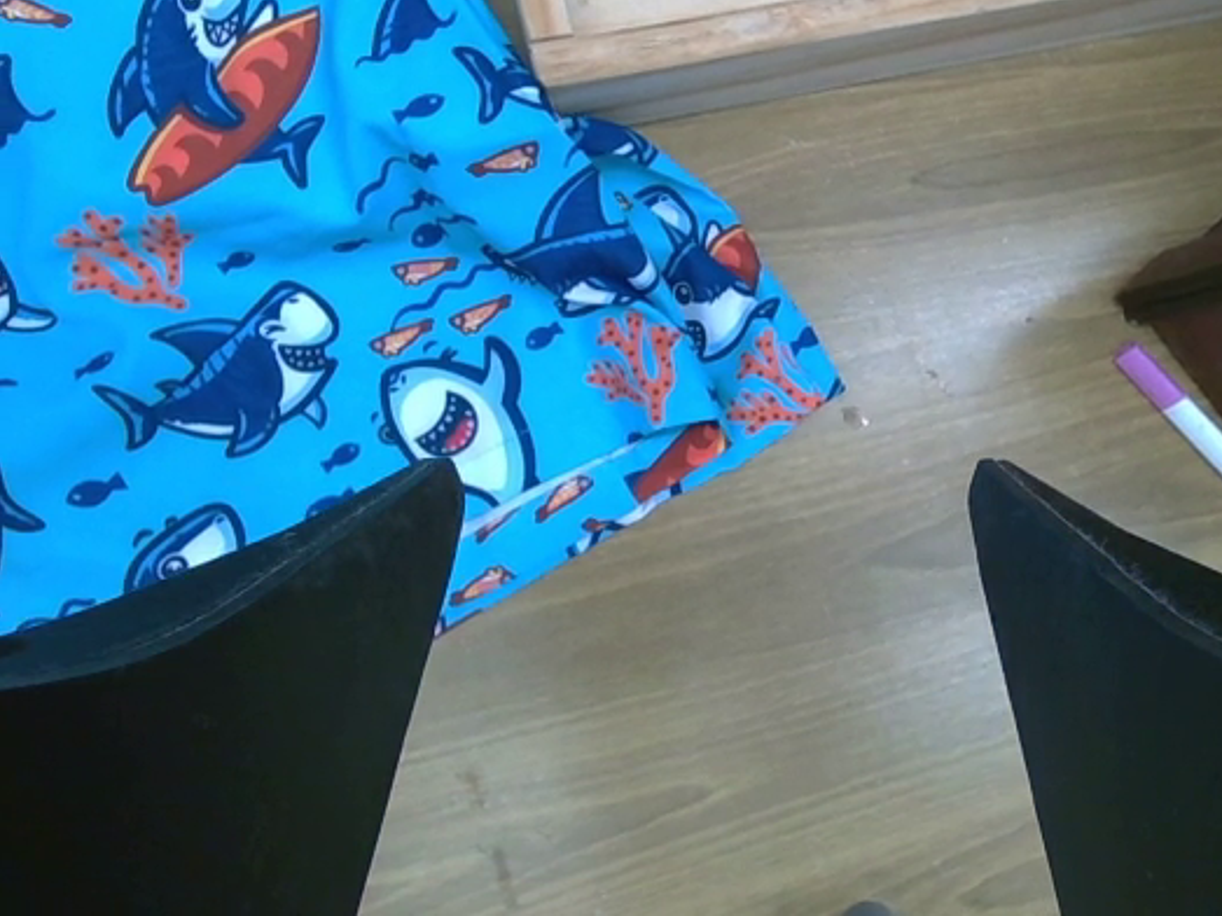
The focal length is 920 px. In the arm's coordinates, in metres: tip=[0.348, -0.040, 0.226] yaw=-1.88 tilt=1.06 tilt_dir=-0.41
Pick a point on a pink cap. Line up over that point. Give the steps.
Pink cap: pixel (1148, 377)
Where the gripper would land: (645, 510)
Gap right in the image ≈ 0.210 m
Gap up in the image ≈ 0.055 m
Image right, in the arm's axes = (cos(yaw), sin(yaw)) = (cos(-1.88), sin(-1.88)) = (-0.304, -0.953)
Image up, in the arm's axes = (-sin(yaw), cos(yaw)) = (0.953, -0.304)
Move = gap right × image right + gap up × image up = 0.210 × (-0.304, -0.953) + 0.055 × (0.953, -0.304) = (-0.011, -0.217) m
Goal = tip + move = (0.348, -0.040) + (-0.011, -0.217) = (0.337, -0.257) m
Distance to move = √((-0.011)² + (-0.217)²) = 0.217 m
Lined up before moving (within 0.02 m)? 0.217 ≥ 0.02, so no
